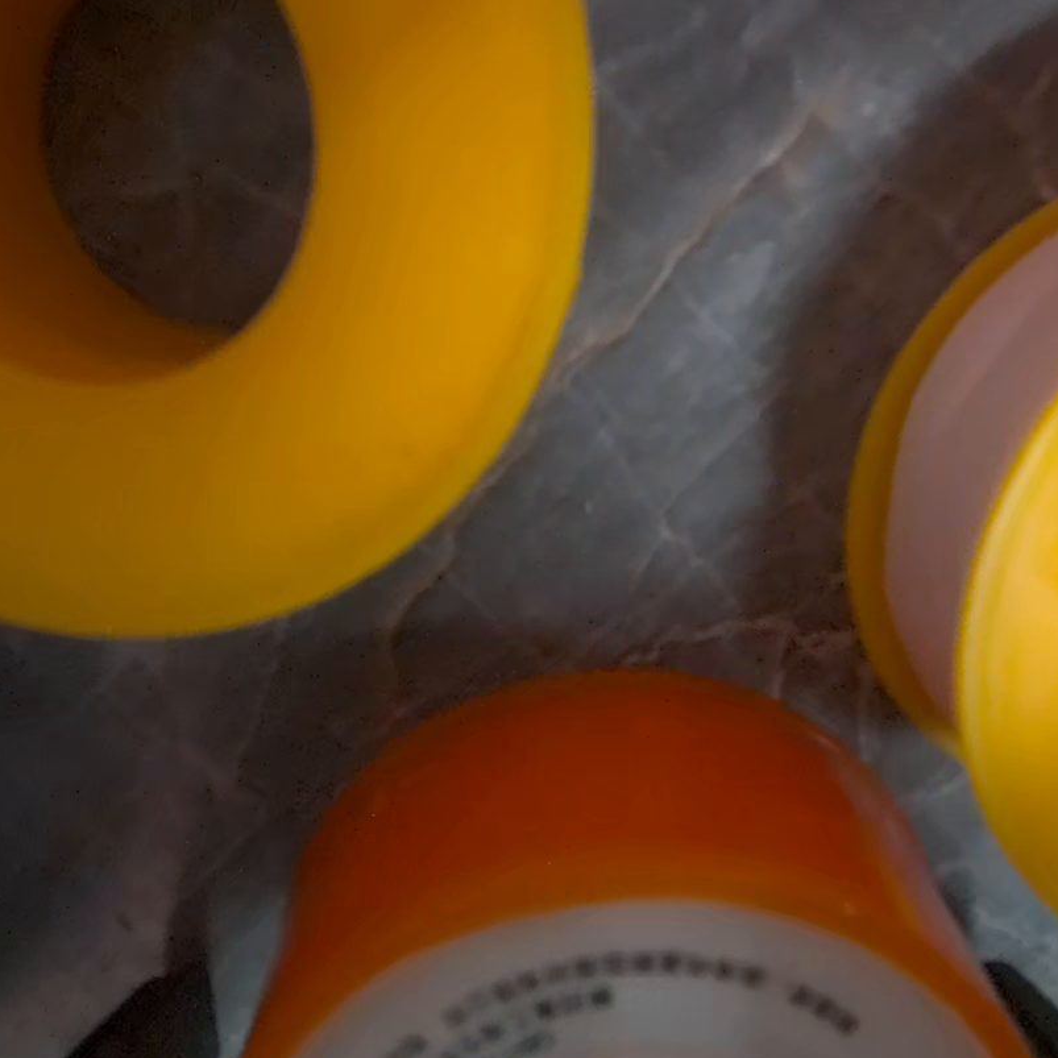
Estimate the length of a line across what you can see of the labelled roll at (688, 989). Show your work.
True size ≈ 5.3 cm
Edge pixels: (269, 989), (990, 989)
Size in the image = 990 - 269 = 721 px
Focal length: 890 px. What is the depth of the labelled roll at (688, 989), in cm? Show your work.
Depth = focal length × true size / size in the image = 890 × 5.3 / 721 = 6.5 cm
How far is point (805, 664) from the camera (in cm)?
8.6
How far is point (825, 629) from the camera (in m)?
0.085
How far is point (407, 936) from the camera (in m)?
0.063
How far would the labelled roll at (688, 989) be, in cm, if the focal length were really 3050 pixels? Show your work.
Depth = focal length × true size / size in the image = 3050 × 5.3 / 721 = 22.4 cm
